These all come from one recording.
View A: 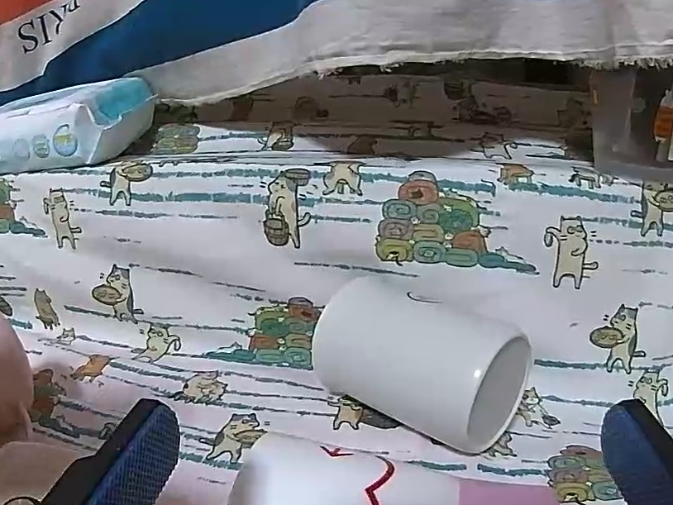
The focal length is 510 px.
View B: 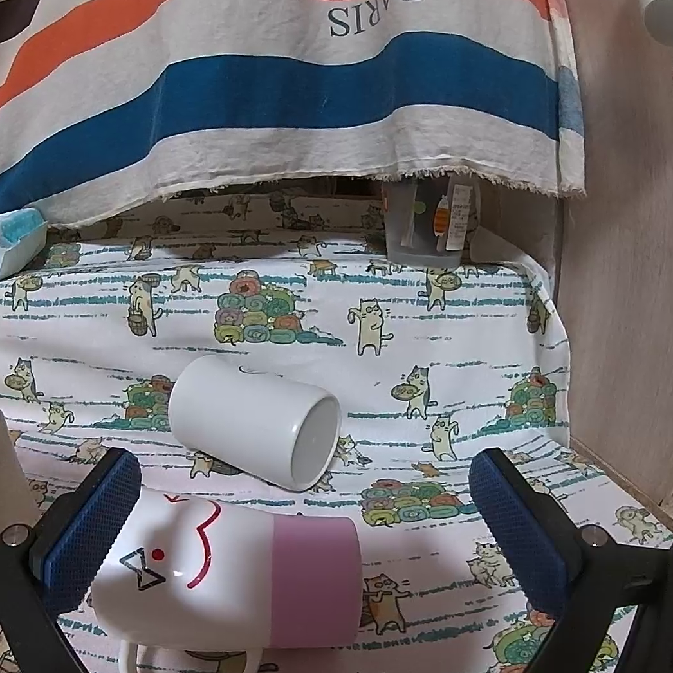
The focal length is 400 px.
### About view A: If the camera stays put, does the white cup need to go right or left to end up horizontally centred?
left

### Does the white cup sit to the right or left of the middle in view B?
left

